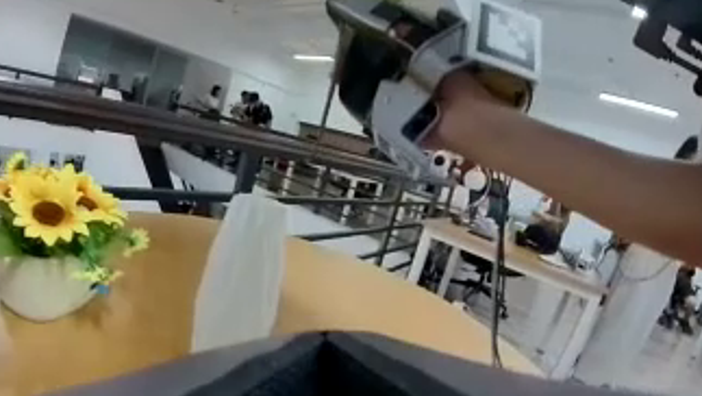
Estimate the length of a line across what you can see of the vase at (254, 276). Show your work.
Actual span ≈ 6.6 cm
Edge pixels: (205, 268), (284, 282)
Span in pixels = √((284 − 205)² + (282 − 268)²) = 80 px
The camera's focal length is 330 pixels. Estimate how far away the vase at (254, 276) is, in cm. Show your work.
Depth = focal length × actual span ÷ span in pixels = 330 × 6.6 ÷ 80 = 27.2 cm
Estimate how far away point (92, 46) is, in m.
4.560
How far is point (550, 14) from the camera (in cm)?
331.1
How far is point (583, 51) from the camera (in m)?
3.696
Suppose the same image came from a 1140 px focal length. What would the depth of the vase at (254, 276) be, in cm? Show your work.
Depth = focal length × actual span ÷ span in pixels = 1140 × 6.6 ÷ 80 = 94.0 cm
